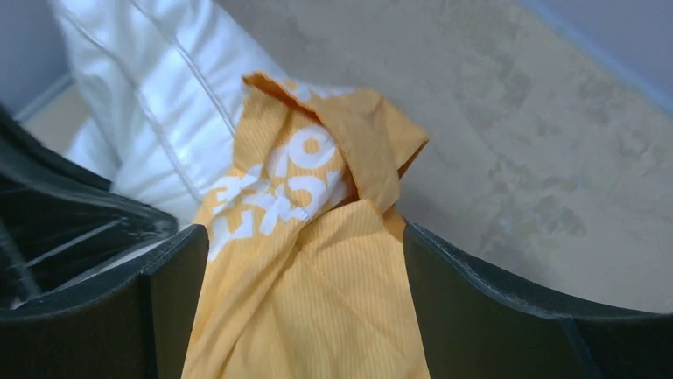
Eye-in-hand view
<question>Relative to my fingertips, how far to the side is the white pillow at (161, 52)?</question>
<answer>Maybe 8.2 cm left.</answer>
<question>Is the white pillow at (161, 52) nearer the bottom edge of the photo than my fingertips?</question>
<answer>No.</answer>
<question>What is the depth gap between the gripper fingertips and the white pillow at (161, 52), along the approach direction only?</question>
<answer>Roughly 11.4 cm ahead of the tips.</answer>
